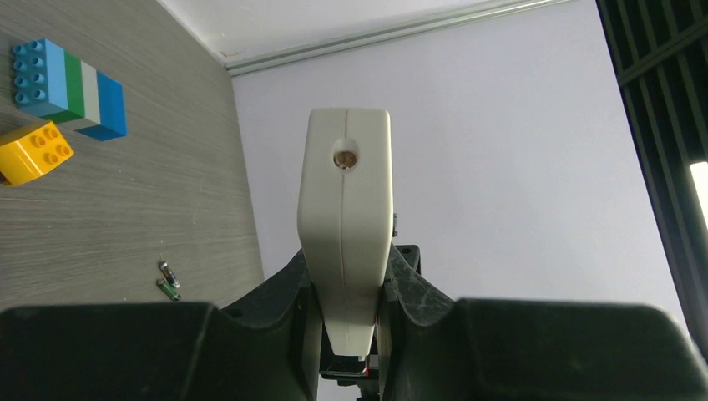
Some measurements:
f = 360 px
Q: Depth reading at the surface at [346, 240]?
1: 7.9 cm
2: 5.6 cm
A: 1
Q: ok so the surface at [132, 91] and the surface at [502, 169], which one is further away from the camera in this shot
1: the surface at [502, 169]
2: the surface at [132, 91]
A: 1
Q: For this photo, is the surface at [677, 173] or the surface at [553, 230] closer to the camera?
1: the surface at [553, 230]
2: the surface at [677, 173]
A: 1
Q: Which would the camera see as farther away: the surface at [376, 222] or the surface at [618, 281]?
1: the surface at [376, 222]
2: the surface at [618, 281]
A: 2
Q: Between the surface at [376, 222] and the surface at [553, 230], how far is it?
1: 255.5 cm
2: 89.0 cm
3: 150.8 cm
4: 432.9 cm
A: 2
